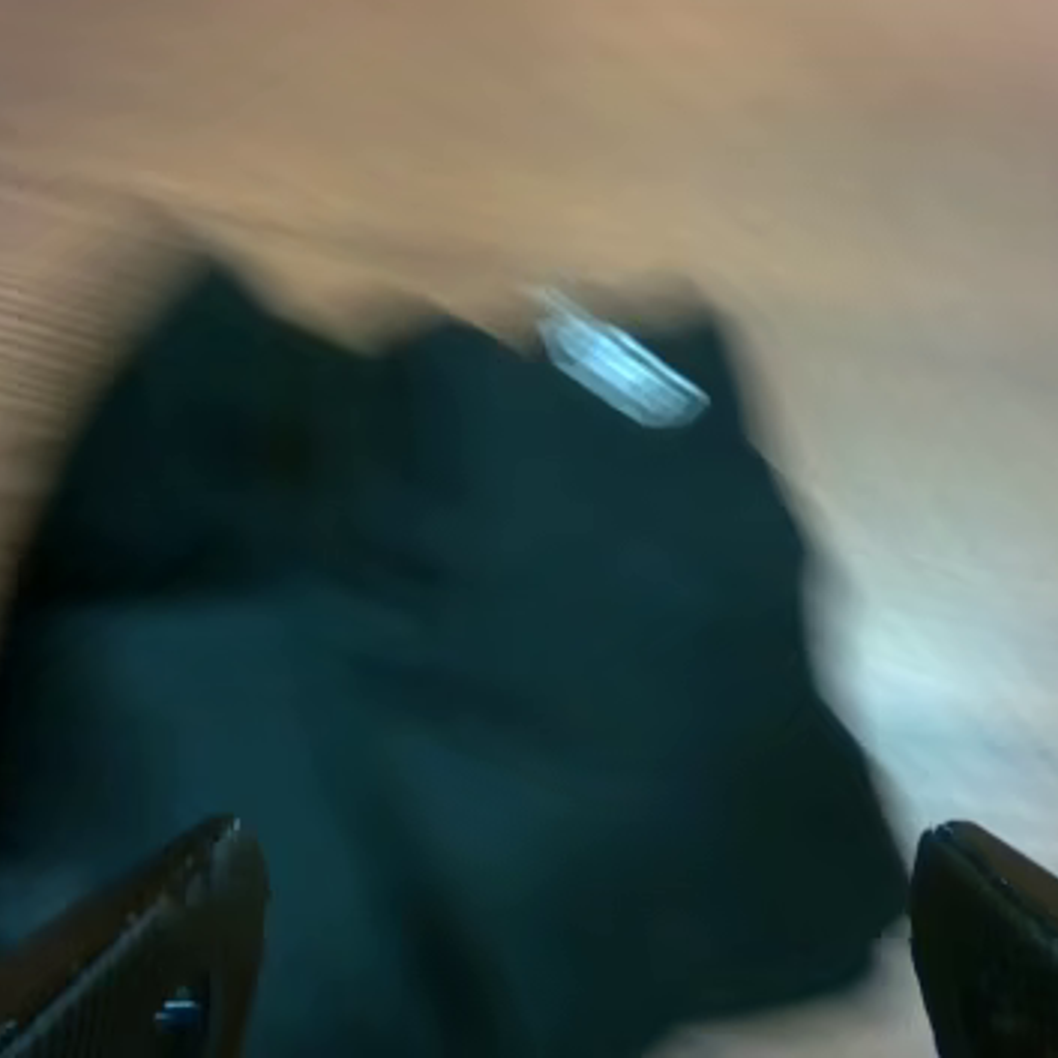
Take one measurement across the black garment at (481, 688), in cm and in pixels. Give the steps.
Actual size ~ 24.6 cm
Endpoints: (8, 639), (840, 726)
Apparent size = sqrt((840 - 8)**2 + (726 - 639)**2) = 837 px
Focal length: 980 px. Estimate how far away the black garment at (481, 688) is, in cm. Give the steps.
Distance from the camera = focal length * actual size / apparent size = 980 * 24.6 / 837 = 28.8 cm
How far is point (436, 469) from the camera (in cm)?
29.1
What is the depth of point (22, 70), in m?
0.382
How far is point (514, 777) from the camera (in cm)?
25.7
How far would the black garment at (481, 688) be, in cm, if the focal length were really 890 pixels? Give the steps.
Distance from the camera = focal length * actual size / apparent size = 890 * 24.6 / 837 = 26.2 cm
